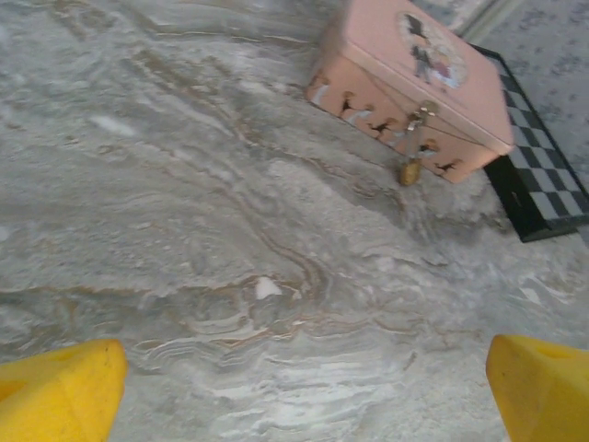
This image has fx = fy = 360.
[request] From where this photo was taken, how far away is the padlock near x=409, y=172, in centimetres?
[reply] 41.7
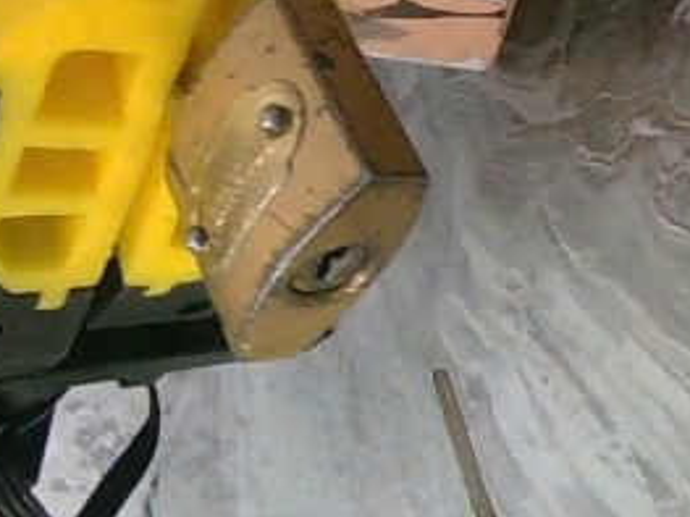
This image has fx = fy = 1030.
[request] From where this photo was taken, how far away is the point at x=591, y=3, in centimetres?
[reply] 20.1
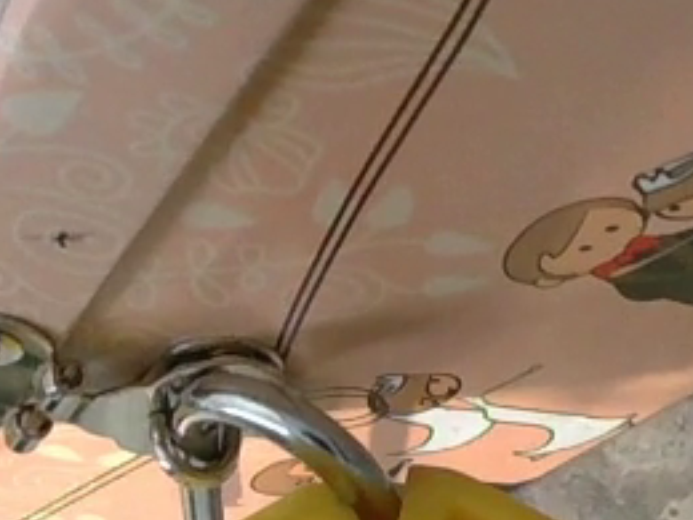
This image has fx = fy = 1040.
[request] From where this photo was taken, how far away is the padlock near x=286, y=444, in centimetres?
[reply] 9.2
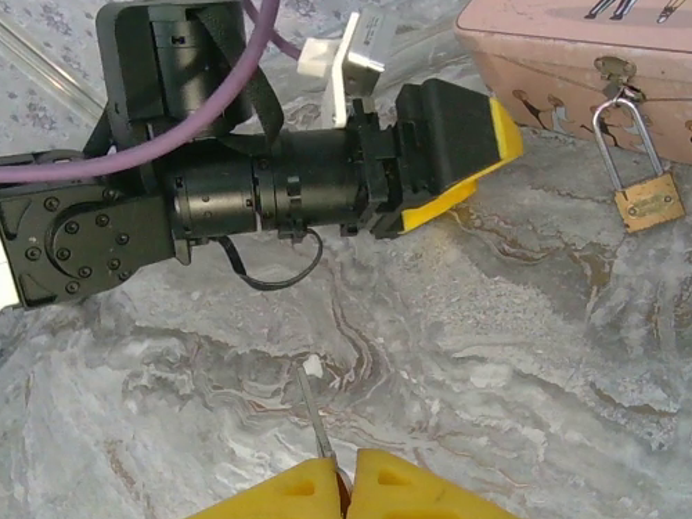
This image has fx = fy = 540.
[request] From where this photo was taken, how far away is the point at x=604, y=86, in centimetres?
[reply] 30.2
